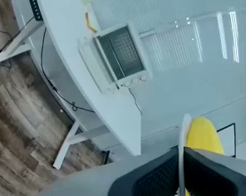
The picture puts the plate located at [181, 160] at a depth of 3.6in.
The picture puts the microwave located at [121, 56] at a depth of 35.6in.
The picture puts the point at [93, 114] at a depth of 60.5in.
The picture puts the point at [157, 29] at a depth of 36.7in.
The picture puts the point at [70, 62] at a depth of 22.7in.
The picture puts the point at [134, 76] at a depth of 34.9in.
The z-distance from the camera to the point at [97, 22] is 39.3in.
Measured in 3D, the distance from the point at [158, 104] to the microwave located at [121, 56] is 26.2in.
